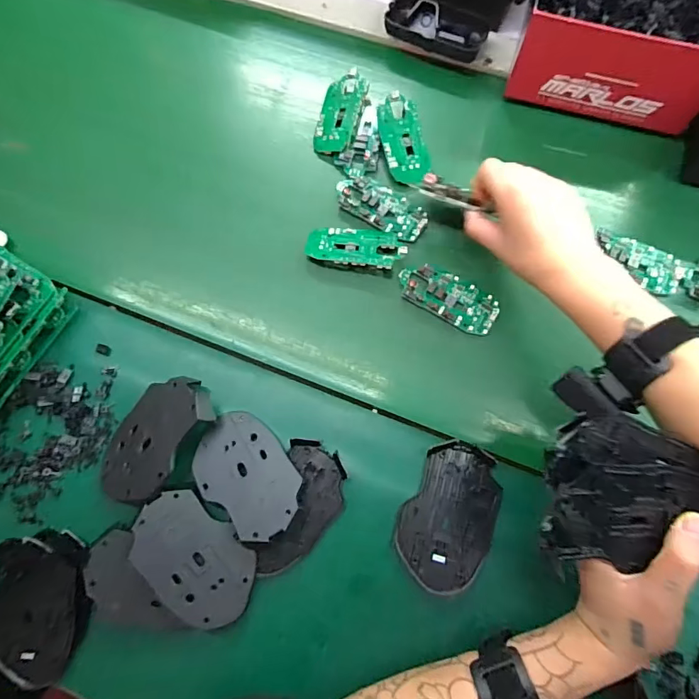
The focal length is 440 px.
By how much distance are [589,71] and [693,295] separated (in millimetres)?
238

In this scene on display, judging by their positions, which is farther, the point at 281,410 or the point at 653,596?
the point at 281,410

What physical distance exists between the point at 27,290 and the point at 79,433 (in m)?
0.137

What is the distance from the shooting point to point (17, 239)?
457 millimetres

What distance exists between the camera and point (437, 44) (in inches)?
19.35

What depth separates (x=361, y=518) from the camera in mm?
374

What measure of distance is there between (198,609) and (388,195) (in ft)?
1.348

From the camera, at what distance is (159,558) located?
35.2 cm

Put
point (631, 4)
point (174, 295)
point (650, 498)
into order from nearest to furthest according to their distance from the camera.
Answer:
point (650, 498), point (174, 295), point (631, 4)

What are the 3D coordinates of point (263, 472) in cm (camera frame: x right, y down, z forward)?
(-7.3, 10.3, 37.1)

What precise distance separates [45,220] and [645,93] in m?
0.623

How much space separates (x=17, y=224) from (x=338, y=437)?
1.351 ft

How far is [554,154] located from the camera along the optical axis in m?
0.507

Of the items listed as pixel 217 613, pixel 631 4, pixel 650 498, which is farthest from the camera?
pixel 631 4

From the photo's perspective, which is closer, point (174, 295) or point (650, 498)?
point (650, 498)

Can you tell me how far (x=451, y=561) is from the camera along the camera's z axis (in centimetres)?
36.0

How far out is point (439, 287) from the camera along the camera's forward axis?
42.6cm

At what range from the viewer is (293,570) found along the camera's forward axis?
36.4cm

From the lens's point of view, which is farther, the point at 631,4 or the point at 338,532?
the point at 631,4

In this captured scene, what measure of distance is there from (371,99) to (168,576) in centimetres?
50.9

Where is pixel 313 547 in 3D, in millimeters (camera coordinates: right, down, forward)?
(-29, 164, 366)

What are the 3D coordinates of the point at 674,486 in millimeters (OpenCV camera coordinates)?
(194, 82, 264)

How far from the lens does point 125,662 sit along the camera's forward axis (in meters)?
0.348
